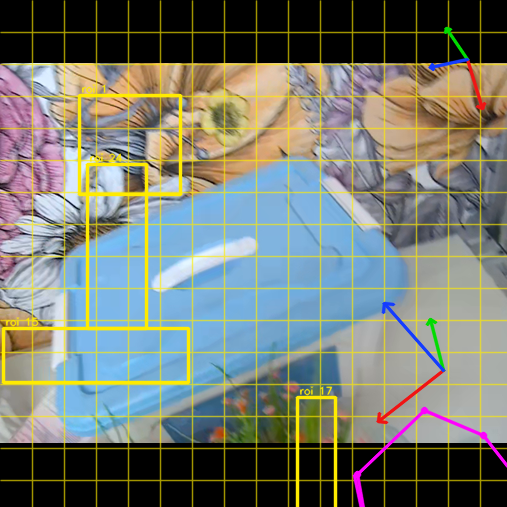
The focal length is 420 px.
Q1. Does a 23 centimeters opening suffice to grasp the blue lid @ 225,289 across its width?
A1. No.

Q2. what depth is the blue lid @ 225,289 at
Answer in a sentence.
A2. The distance between the lens and the blue lid @ 225,289 is 39.0 centimeters.

